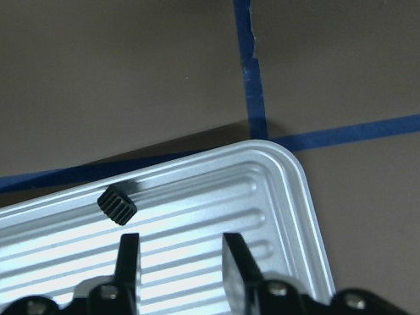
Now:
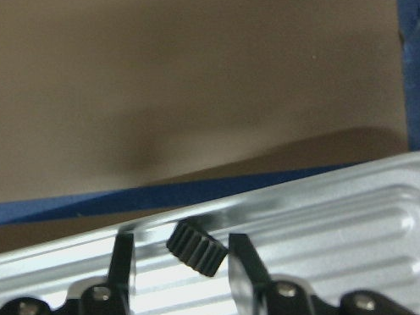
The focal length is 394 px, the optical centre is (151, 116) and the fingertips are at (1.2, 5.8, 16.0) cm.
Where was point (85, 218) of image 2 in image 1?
[38, 189]
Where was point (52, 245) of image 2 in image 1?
[17, 206]
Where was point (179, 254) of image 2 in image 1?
[105, 209]
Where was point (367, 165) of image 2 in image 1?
[226, 147]
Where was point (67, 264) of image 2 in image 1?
[28, 221]
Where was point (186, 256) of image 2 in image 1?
[108, 212]
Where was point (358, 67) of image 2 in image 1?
[216, 83]
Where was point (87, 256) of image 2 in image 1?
[42, 215]
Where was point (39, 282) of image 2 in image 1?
[8, 235]
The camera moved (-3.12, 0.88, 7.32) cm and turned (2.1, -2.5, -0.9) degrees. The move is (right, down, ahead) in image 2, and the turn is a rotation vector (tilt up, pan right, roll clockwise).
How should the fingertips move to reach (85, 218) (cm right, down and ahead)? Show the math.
Same point in image 1: (38, 189)
Lens distortion: small
Corrected for the turn = (38, 189) rotated by (-2.1, 2.5, 0.9) degrees = (54, 201)
Disparity in x = 54 - 85 = -31 px
Pixels from centre = 54 - 151 = -97 px
Depth = (focal length × move right - pixels from centre × move ahead) / disparity = (394 × (-3.12) - (-97) × 7.32) / (-31) = (-1229.28 - (-710.04)) / (-31) = -519.24 / (-31) = 16.7 cm
Right of the camera = (x - centre x) × depth / focal length = (85 - 151) × 16.7 / 394 = -2.8 cm
Down from the camera = (y - centre y) × depth / focal length = (218 - 116) × 16.7 / 394 = 4.3 cm
Offset = (right, down, depth) - fingertips = (-2.8, 4.3, 16.7) - (1.2, 5.8, 16.0) = (-4.0, -1.5, 0.7) cm
Between the fingers? maybe
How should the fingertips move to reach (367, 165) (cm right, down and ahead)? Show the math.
Same point in image 1: (226, 147)
Lens distortion: small
Corrected for the turn = (226, 147) rotated by (-2.1, 2.5, 0.9) degrees = (244, 163)
Disparity in x = 244 - 367 = -123 px
Pixels from centre = 244 - 151 = 93 px
Depth = (focal length × move right - pixels from centre × move ahead) / disparity = (394 × (-3.12) - 93 × 7.32) / (-123) = (-1229.28 - 680.76) / (-123) = -1910.04 / (-123) = 15.5 cm
Right of the camera = (x - centre x) × depth / focal length = (367 - 151) × 15.5 / 394 = 8.5 cm
Down from the camera = (y - centre y) × depth / focal length = (165 - 116) × 15.5 / 394 = 1.9 cm
Offset = (right, down, depth) - fingertips = (8.5, 1.9, 15.5) - (1.2, 5.8, 16.0) = (7.3, -3.9, -0.5) cm
Between the fingers? no
